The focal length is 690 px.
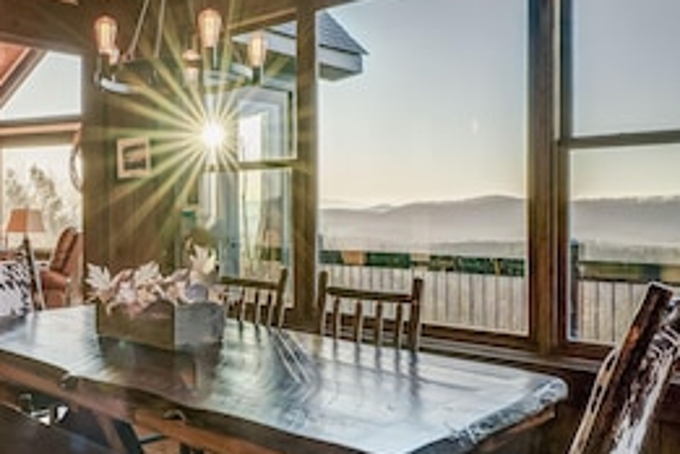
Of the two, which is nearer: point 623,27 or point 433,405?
point 433,405

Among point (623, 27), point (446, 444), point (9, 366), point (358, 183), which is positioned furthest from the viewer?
point (358, 183)

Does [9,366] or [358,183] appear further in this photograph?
[358,183]

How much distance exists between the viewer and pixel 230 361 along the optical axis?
86.6 inches

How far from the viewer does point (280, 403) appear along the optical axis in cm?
177

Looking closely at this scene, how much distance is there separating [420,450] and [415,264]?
7.14 ft

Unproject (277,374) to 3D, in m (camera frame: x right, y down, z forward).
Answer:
(-0.20, 0.44, 2.06)

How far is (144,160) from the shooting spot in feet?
15.8

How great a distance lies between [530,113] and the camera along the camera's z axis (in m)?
3.25

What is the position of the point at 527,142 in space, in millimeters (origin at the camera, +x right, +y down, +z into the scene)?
(743, -362, 3288)

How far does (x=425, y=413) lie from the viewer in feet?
5.82

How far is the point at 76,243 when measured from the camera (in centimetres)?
637

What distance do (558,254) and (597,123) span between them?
1.80 feet

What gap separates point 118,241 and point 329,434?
3.76 metres

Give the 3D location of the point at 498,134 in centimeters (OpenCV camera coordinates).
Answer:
(66, -42, 345)

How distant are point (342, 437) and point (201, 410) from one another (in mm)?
365

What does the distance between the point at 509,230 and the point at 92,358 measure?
2.02 m

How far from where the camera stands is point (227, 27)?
13.8 ft

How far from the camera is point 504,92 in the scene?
342 centimetres

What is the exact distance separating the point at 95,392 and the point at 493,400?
1.07 m

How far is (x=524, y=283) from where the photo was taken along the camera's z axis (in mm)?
3327

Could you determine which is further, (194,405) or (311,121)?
(311,121)

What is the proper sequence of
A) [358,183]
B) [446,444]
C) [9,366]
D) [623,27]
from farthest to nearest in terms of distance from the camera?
[358,183] > [623,27] > [9,366] > [446,444]
